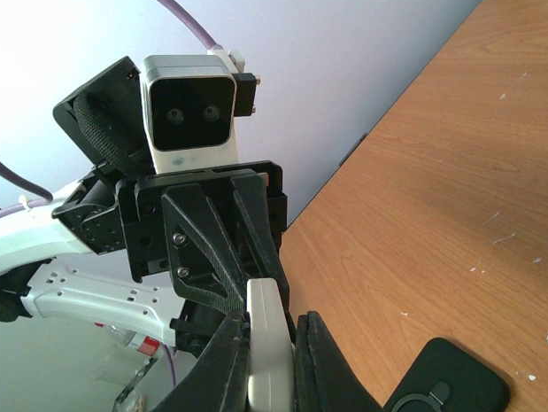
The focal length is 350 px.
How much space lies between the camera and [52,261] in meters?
0.443

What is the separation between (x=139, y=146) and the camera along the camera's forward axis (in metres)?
0.243

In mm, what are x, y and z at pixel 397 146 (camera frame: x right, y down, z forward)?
(199, -96, 562)

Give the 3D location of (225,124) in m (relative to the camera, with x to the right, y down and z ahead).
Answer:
(-0.026, -0.043, 0.183)

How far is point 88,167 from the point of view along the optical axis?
2.060 feet

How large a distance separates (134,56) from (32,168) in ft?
0.900

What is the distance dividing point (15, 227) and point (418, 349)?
1.365ft

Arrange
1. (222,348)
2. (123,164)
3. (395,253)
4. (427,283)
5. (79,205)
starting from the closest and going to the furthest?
(222,348), (123,164), (79,205), (427,283), (395,253)

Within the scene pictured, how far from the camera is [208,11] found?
0.602 m

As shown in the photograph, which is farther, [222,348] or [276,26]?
[276,26]

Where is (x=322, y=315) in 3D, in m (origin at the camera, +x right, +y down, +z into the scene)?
(0.066, 0.150, 0.473)

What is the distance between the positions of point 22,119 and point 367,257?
23.97 inches

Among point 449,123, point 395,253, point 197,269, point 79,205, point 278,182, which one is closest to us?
point 197,269

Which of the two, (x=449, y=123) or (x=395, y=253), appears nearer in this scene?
(x=395, y=253)

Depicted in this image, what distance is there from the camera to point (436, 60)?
61.6 cm

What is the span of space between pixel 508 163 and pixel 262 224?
339mm

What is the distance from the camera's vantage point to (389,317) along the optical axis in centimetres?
38.4

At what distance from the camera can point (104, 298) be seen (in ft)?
1.399

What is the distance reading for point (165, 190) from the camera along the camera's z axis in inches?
6.87

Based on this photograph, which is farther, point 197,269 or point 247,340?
point 197,269

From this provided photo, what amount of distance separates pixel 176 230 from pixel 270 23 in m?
0.571

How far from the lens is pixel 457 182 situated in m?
0.419

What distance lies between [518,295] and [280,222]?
22.2cm
